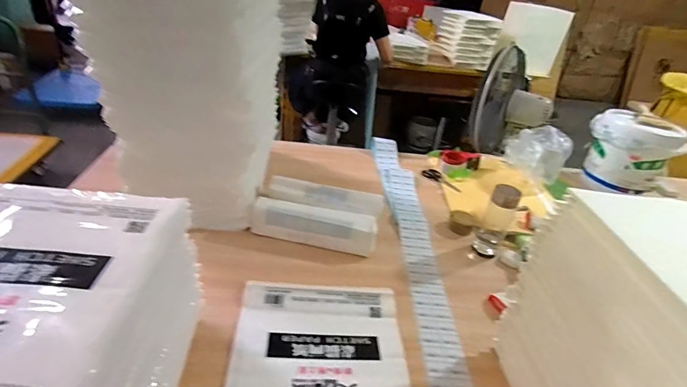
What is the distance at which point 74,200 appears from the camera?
0.55 meters

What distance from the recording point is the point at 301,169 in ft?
4.28

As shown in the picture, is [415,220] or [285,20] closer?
[415,220]

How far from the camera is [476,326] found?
79.2 cm

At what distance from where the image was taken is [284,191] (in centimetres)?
101.1

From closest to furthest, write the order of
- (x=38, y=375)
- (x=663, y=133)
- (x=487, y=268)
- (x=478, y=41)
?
(x=38, y=375), (x=487, y=268), (x=663, y=133), (x=478, y=41)

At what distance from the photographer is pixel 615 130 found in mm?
1272

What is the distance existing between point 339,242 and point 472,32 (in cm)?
218.0

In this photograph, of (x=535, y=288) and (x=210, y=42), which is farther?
(x=210, y=42)

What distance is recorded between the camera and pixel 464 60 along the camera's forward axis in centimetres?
263.3

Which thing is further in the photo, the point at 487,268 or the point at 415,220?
the point at 415,220

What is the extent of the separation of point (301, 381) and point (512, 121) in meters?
1.29

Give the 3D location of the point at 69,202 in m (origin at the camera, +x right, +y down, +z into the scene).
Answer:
(-0.378, 0.013, 0.536)

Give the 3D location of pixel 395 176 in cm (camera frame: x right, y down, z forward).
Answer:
(16.6, -5.4, 125.4)

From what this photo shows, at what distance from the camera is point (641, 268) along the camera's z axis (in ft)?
1.51

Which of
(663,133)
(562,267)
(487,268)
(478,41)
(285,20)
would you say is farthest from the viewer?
(478,41)

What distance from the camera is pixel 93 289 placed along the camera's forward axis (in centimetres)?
41.1

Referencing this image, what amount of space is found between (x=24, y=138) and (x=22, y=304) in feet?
8.05

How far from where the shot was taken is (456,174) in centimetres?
130.2

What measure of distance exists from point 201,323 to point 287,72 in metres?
2.15

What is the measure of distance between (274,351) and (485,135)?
1.25 metres

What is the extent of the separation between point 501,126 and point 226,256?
1182 mm

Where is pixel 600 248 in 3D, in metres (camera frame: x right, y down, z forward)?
(0.347, 0.074, 0.525)
